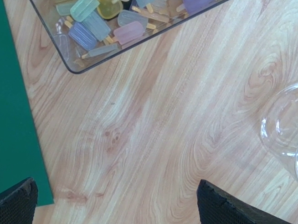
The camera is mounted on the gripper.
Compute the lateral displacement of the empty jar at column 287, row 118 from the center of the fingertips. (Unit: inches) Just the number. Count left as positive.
-6.8
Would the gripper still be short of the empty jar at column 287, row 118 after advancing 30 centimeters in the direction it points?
no
